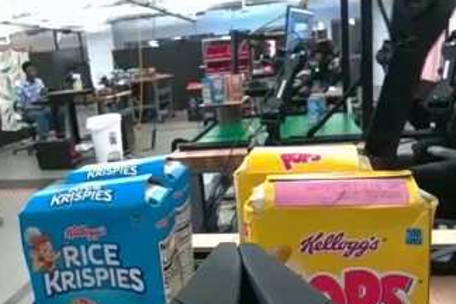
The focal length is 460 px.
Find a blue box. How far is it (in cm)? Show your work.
Pixel: (99, 224)
Edge pixels: (31, 275), (174, 259)
Size in pixels = sqrt((174 - 31)**2 + (275 - 259)**2) = 144 px
Actual size ~ 7.8 cm
Distance from the camera = focal length * actual size / size in pixels = 460 * 7.8 / 144 = 24.9 cm
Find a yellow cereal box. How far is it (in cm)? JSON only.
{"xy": [342, 224], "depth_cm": 19.4}
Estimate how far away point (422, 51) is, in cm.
57.6
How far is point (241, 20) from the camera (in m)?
5.375
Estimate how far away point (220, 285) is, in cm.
8.0
